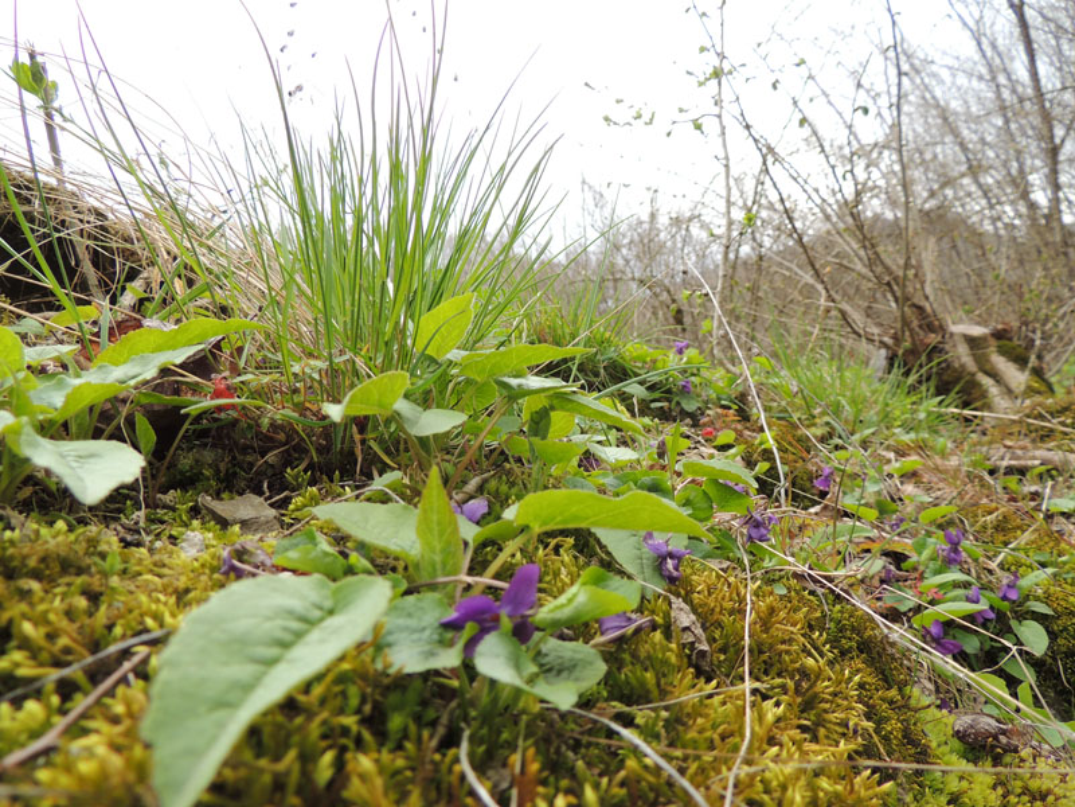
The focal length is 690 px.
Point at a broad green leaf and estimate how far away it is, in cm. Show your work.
Location: (602, 513)
Edge pixels: (518, 507), (704, 530)
Size in pixels = sqrt((704 - 518)^2 + (530 - 507)^2) = 187 px
Actual size ≈ 3.7 cm
Distance from the camera = focal length * actual size / size in pixels = 690 * 3.7 / 187 = 13.7 cm
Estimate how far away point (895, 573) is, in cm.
27.7
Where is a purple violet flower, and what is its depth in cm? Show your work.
Location: (493, 612)
Edge pixels: (454, 630), (540, 574)
Size in pixels = sqrt((540 - 454)^2 + (630 - 574)^2) = 103 px
Actual size ≈ 1.9 cm
Distance from the camera = focal length * actual size / size in pixels = 690 * 1.9 / 103 = 12.7 cm
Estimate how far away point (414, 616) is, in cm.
12.7
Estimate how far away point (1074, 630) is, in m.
0.29
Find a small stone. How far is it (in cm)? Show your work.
Location: (242, 513)
Edge pixels: (198, 502), (278, 522)
Size in pixels = sqrt((278 - 198)^2 + (522 - 502)^2) = 82 px
Actual size ≈ 2.3 cm
Distance from the camera = focal length * actual size / size in pixels = 690 * 2.3 / 82 = 19.4 cm
